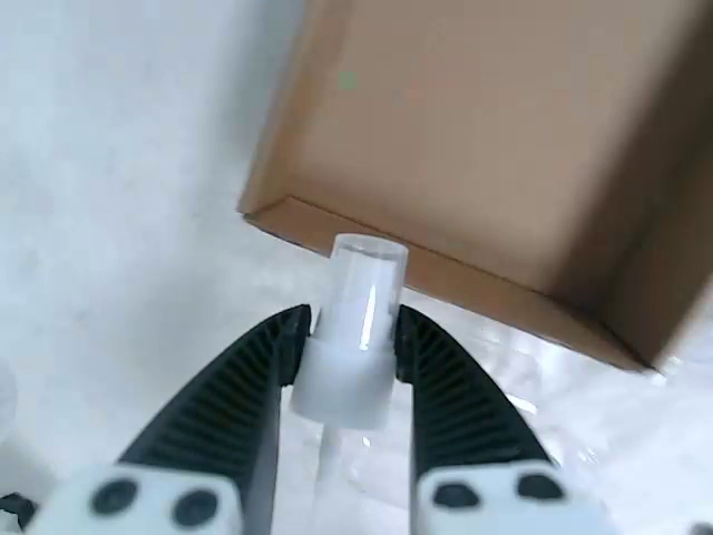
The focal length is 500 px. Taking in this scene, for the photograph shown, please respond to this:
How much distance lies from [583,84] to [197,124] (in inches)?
5.96

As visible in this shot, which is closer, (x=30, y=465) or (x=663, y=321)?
(x=663, y=321)

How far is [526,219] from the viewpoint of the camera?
0.205 metres

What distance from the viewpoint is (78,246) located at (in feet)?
0.730

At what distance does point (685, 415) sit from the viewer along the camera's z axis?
8.62 inches

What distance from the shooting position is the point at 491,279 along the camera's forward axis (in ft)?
0.685

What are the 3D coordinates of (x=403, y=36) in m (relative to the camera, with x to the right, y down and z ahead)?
(0.014, -0.088, 0.191)

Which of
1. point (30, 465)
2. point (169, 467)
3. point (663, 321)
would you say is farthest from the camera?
point (30, 465)

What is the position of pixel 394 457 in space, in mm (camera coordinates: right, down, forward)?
(13, 89, 237)

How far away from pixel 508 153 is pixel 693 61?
0.072m

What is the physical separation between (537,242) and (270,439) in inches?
5.81

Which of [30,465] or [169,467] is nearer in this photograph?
[169,467]

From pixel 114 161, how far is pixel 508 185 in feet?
0.537

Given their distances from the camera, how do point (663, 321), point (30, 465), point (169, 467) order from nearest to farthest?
point (169, 467) < point (663, 321) < point (30, 465)

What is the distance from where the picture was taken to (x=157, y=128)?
20.7 centimetres

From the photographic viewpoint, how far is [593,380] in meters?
0.218

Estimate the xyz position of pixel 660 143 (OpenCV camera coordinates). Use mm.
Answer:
(111, -48, 192)

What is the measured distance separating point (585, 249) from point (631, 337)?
39 mm

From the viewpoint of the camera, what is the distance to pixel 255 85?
200 millimetres

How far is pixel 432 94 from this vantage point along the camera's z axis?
195mm

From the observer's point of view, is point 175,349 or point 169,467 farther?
point 175,349

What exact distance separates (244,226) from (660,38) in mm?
175

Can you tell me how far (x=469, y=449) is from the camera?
3.47 inches
